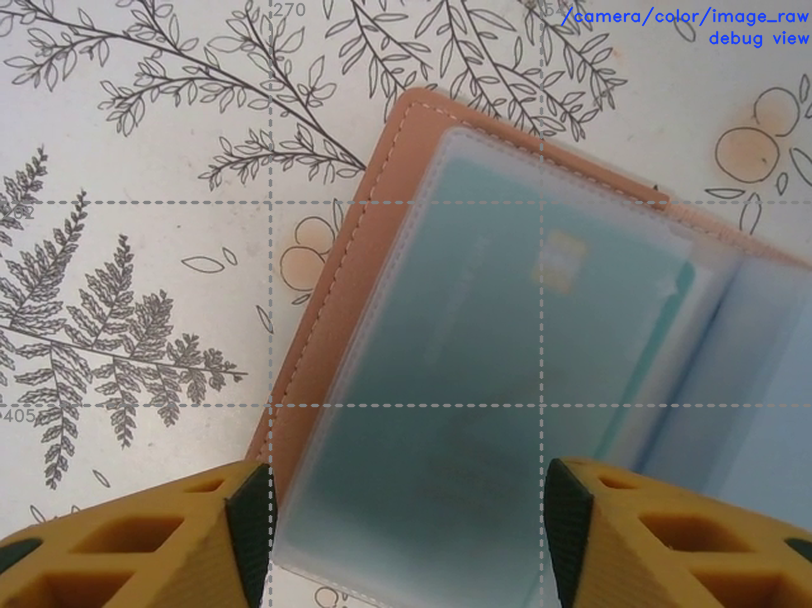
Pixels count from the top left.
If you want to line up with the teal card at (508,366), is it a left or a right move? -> right
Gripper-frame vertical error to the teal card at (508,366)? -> 0.6 inches up
